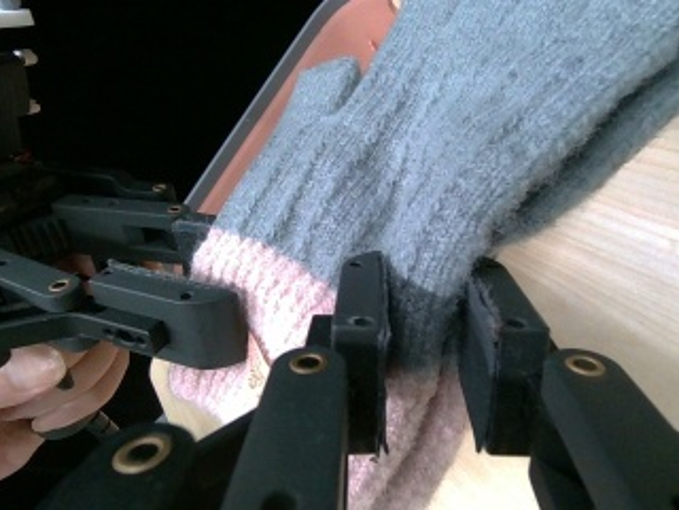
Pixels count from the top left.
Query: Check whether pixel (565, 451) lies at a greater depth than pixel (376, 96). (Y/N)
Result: N
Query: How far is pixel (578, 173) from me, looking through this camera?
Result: 8.6 cm
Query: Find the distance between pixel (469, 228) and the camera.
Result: 8.8 cm
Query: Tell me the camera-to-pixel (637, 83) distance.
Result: 7.7 cm
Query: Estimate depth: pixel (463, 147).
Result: 9.3 cm
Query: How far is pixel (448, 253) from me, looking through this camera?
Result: 9.0 cm
